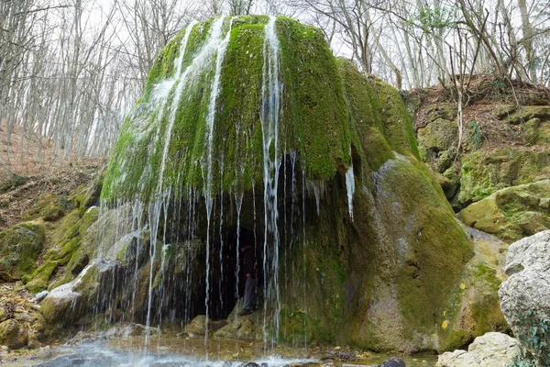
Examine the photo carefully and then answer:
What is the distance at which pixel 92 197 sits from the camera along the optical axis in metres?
11.5

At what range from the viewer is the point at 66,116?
21.4 m

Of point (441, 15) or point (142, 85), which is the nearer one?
point (441, 15)

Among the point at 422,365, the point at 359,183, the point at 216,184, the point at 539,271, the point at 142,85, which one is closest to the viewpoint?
the point at 539,271

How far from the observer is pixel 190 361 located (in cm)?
514

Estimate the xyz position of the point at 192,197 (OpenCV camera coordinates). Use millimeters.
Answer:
(-1318, 226, 5777)

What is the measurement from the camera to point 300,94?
605 centimetres

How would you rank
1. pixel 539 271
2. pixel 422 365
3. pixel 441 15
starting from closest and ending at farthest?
1. pixel 539 271
2. pixel 422 365
3. pixel 441 15

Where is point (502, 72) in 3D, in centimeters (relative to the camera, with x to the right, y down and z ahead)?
(792, -387, 1263)

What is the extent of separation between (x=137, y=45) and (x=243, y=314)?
54.3ft

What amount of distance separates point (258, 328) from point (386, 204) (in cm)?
324

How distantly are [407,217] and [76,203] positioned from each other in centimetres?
1080

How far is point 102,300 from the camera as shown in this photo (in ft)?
24.9

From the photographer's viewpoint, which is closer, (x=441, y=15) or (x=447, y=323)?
(x=447, y=323)

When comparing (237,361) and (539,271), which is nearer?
(539,271)

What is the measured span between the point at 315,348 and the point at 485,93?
467 inches

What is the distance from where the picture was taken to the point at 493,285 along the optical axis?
5316mm

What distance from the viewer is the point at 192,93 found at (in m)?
6.26

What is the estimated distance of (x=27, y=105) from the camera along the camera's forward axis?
21.6 m

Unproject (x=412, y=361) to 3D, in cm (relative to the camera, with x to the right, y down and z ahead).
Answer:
(187, 240, 492)

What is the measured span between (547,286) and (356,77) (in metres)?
6.07

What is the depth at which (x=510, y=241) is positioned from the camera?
688 centimetres

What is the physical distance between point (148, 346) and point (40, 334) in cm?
225
